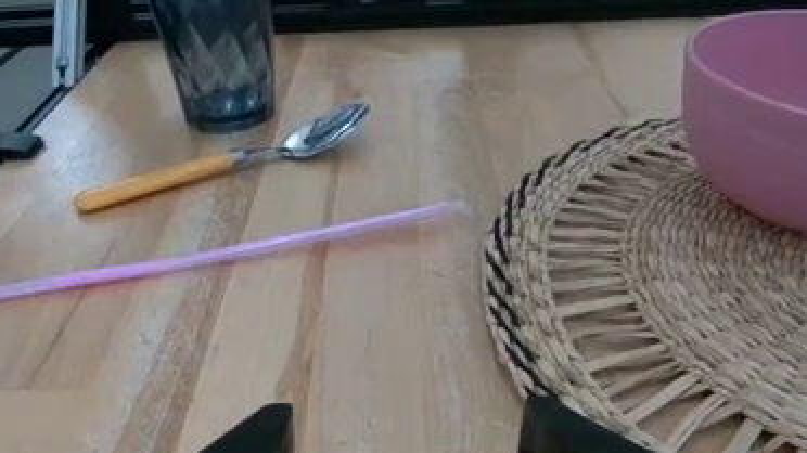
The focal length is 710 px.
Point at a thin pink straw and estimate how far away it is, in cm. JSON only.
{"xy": [198, 256], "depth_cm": 36.5}
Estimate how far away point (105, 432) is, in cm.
27.7
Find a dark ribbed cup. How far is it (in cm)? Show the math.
Pixel: (205, 1)
Edge pixels: (166, 45), (271, 10)
Size in the image = sqrt((271 - 166)^2 + (45 - 10)^2) = 111 px
Real size ≈ 7.3 cm
Distance from the camera = focal length * real size / size in the image = 710 * 7.3 / 111 = 46.7 cm
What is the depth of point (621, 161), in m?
0.408
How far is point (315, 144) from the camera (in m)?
0.443
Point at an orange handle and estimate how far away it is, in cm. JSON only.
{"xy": [222, 161], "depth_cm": 43.8}
